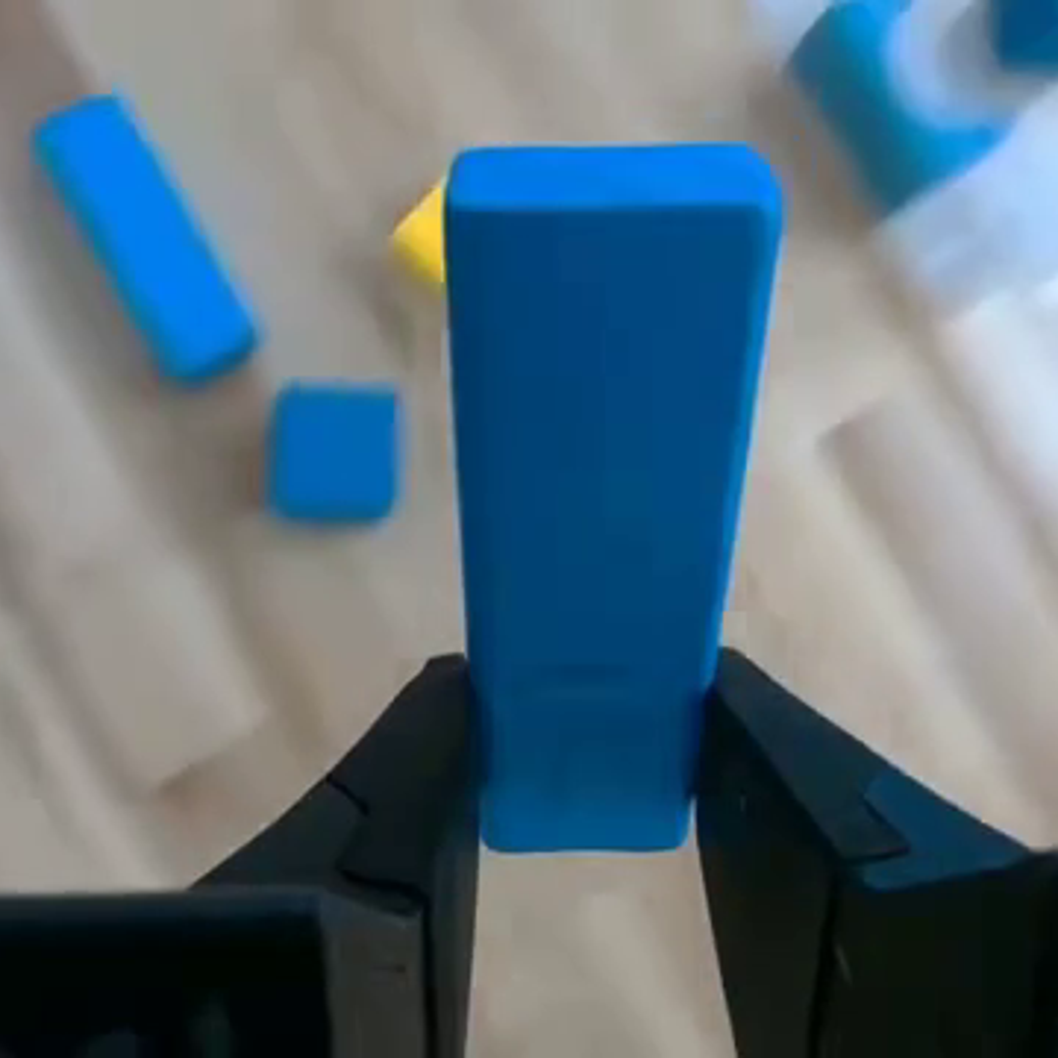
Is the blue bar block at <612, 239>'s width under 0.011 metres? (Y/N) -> N
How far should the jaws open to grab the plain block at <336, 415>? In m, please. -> ~0.030 metres
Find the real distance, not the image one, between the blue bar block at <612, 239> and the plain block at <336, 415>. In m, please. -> ~0.175 metres
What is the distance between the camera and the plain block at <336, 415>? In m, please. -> ~0.238 metres
